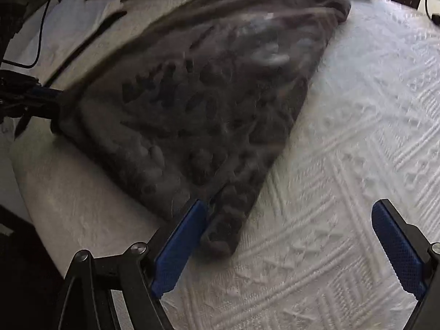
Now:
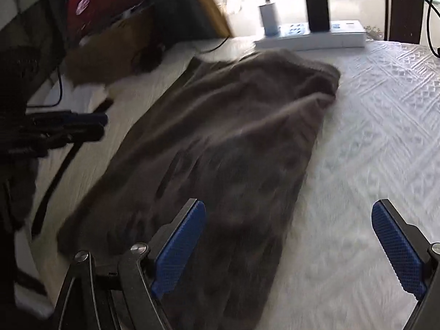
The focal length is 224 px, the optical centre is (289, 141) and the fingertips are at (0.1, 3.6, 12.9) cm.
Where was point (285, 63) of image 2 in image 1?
out of view
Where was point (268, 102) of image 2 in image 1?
[291, 8]
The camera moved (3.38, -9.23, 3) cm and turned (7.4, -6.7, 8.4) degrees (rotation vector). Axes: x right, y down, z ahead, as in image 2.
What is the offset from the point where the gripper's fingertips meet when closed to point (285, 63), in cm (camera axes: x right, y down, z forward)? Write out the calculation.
Same point in image 1: out of view, so can't triangulate
Estimated depth ≈ 25.5 cm
Right of the camera ≈ -0.6 cm
Down from the camera ≈ -9.2 cm
Offset = (right, down, depth) - fingertips = (-0.6, -9.2, 25.5) - (0.1, 3.6, 12.9) = (-0.7, -12.8, 12.6) cm
Between the fingers? no
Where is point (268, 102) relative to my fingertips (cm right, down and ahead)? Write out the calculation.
Same point in image 1: (291, 8)
Lens distortion: too large to triangulate
Estimated depth ≈ 23.7 cm
Right of the camera = (x - centre x) · depth / focal length = (268 - 289) · 23.7 / 224 = -2.2 cm
Down from the camera = (y - centre y) · depth / focal length = (102 - 141) · 23.7 / 224 = -4.1 cm
Offset = (right, down, depth) - fingertips = (-2.2, -4.1, 23.7) - (0.1, 3.6, 12.9) = (-2.3, -7.7, 10.8) cm
Between the fingers? no
